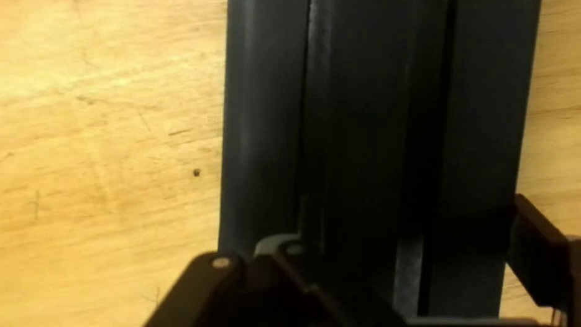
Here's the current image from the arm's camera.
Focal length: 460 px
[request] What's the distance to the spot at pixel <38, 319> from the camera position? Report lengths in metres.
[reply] 0.28 metres.
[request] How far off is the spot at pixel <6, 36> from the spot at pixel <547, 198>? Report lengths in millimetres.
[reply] My estimate is 303 millimetres.
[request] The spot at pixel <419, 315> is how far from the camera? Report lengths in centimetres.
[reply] It's roughly 16 centimetres from the lens.
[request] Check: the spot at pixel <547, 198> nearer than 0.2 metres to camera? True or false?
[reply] false
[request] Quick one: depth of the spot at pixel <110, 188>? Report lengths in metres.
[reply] About 0.26 metres.
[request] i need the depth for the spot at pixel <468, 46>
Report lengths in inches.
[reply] It's about 5 inches away.
